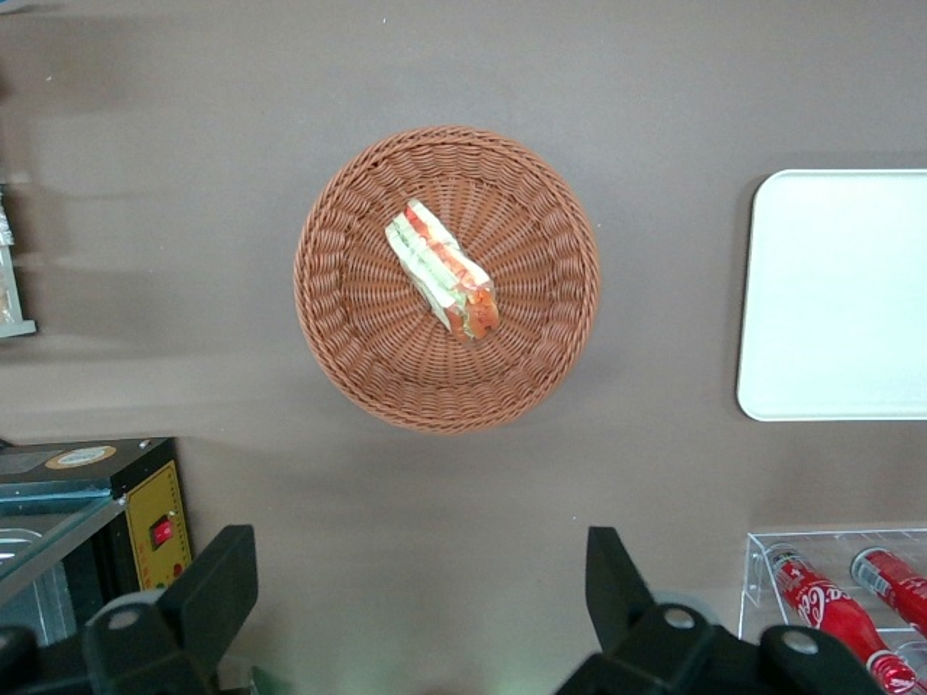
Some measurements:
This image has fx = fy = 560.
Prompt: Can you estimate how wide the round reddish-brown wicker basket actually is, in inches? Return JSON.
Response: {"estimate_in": 11.5}

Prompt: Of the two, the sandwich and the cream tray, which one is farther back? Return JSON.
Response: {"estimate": "cream tray"}

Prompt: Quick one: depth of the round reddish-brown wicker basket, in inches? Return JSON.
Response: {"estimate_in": 22.7}

